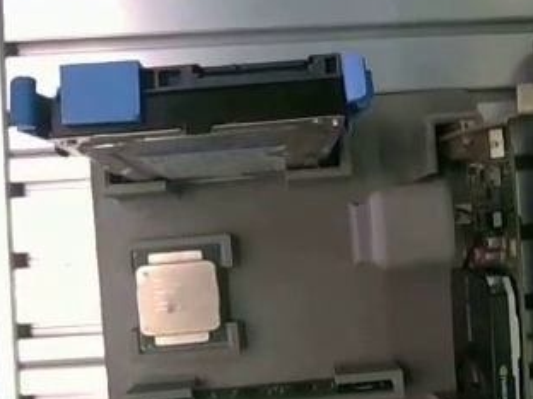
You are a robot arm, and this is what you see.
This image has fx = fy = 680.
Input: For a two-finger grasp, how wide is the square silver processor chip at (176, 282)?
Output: Approx. 0.043 metres
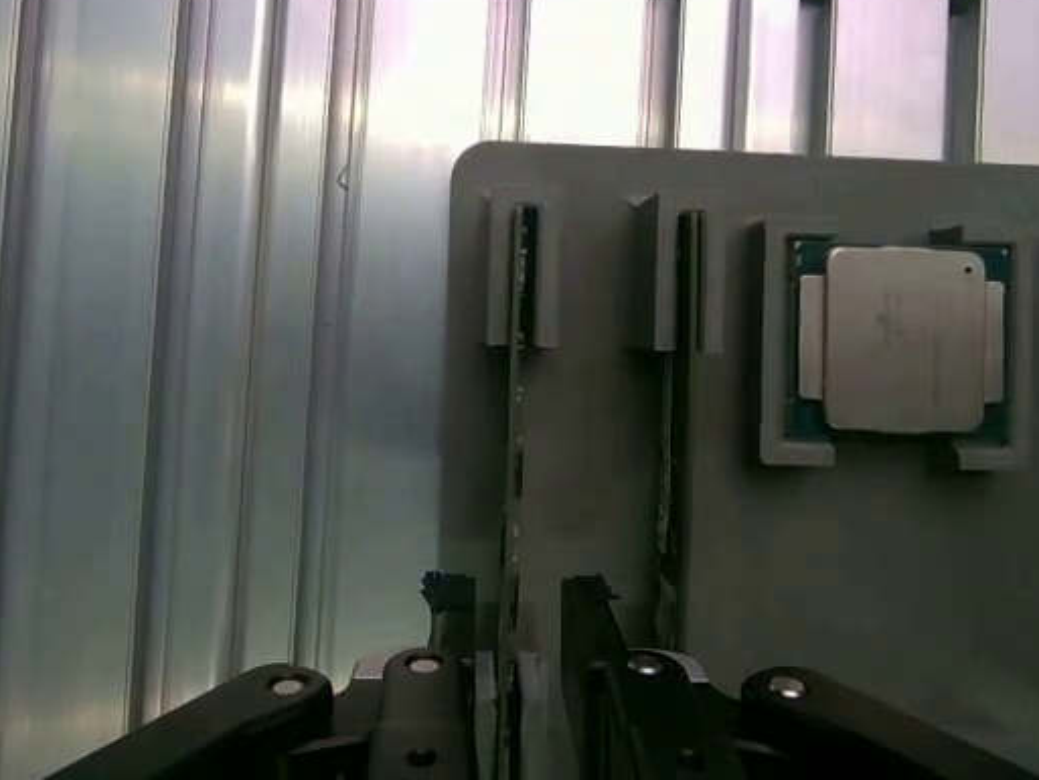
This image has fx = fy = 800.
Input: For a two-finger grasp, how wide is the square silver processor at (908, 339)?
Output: Approx. 0.040 metres
